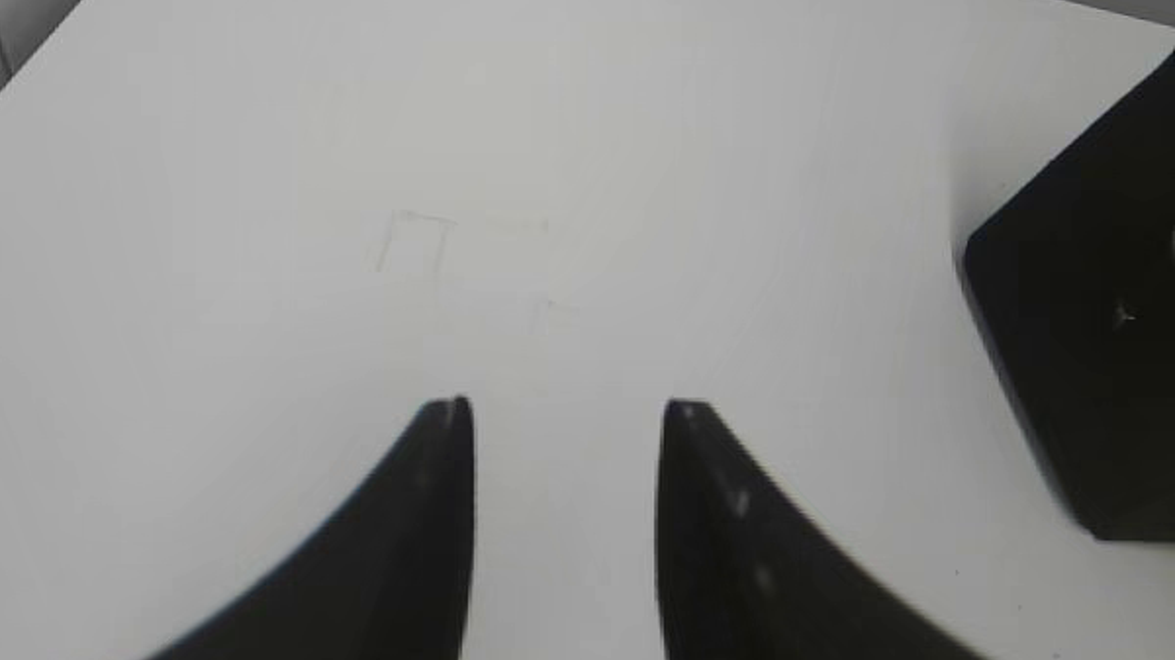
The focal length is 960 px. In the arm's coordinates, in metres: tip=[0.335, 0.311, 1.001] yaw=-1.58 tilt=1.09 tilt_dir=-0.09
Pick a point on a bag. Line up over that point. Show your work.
Bag: at (1087, 339)
Where the gripper would land: below the image
Offset right in the image ≈ 0.231 m
Offset up in the image ≈ 0.157 m
Image right, in the arm's axes = (cos(yaw), sin(yaw)) = (cos(-1.58), sin(-1.58)) = (-0.009, -1.000)
Image up, in the arm's axes = (-sin(yaw), cos(yaw)) = (1.000, -0.009)
Move = offset right × image right + offset up × image up = 0.231 × (-0.009, -1.000) + 0.157 × (1.000, -0.009) = (0.155, -0.232) m
Target = tip + move = (0.335, 0.311) + (0.155, -0.232) = (0.490, 0.079) m
Length of the move = √(0.155² + (-0.232)²) = 0.279 m
Lined up before moving (within 0.02 m)? 0.279 ≥ 0.02, so no
